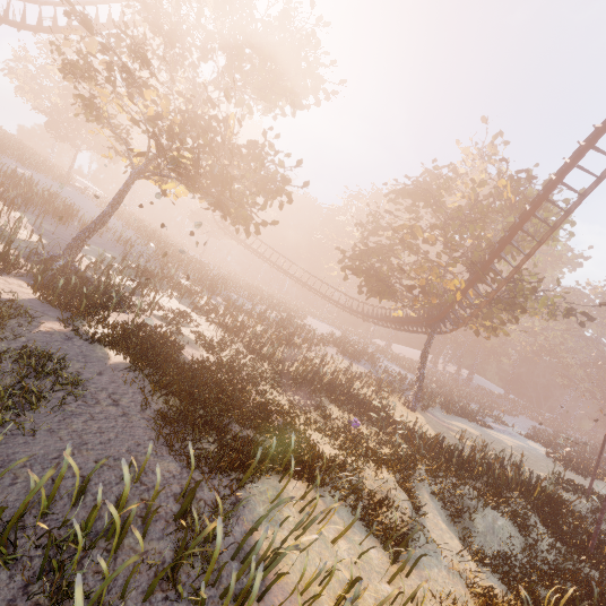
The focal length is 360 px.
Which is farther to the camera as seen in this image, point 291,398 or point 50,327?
point 291,398

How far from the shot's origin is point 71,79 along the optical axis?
14.1 meters

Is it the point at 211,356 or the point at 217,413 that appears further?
the point at 211,356

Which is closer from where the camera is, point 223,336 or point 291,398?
point 291,398

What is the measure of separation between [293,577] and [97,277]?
48.7ft

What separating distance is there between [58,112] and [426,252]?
40.0 meters

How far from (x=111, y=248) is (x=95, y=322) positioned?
45.0 feet

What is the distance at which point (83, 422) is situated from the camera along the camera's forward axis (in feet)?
23.9

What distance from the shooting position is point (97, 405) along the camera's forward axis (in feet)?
26.6

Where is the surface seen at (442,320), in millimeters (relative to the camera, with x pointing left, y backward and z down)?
(-10168, -26565, 1315)

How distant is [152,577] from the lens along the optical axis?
4809 mm

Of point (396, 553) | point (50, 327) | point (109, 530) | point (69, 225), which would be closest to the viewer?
point (109, 530)

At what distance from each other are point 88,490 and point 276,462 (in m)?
4.36

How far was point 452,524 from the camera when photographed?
12958 millimetres

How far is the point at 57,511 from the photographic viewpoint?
5.06 m

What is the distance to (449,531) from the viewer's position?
12.1 meters

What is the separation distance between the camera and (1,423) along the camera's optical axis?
237 inches

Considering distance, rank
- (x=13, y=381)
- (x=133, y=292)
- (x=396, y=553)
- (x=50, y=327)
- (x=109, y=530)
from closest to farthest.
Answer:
1. (x=109, y=530)
2. (x=13, y=381)
3. (x=396, y=553)
4. (x=50, y=327)
5. (x=133, y=292)

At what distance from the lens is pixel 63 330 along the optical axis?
430 inches

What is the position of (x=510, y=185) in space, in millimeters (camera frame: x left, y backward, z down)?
(-13679, -24200, -7687)

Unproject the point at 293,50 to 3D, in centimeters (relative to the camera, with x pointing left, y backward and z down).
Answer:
(42, -1559, -1081)

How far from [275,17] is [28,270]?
48.8 feet

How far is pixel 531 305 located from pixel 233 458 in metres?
25.2
